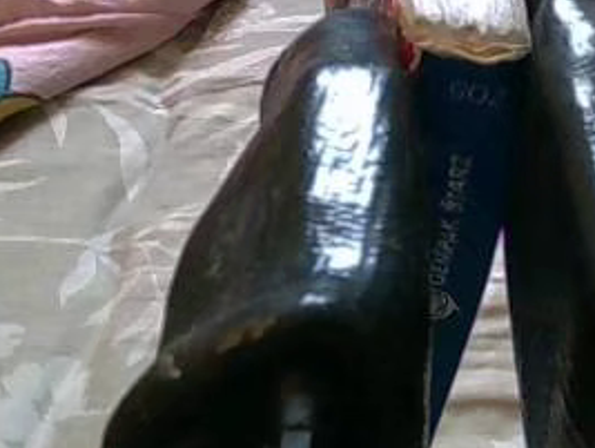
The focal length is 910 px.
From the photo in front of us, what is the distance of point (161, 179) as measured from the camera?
0.644 metres

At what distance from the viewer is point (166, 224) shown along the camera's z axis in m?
0.613

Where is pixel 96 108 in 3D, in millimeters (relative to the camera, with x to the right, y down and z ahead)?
(-154, -91, 705)

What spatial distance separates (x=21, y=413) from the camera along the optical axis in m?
0.535

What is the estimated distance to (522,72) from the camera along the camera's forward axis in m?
0.077

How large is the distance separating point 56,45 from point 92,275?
0.216 metres

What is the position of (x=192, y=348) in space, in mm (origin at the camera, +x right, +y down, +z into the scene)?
(-8, 9, 71)

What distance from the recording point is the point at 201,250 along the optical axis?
7.5 centimetres

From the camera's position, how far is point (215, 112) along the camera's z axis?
0.683m

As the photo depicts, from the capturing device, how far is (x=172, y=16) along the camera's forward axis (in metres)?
0.739

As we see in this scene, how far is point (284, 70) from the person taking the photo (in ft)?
0.255

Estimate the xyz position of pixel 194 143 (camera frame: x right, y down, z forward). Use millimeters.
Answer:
(-74, -60, 663)

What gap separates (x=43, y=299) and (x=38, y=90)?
0.622 feet

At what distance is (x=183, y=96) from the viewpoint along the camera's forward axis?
2.301 feet
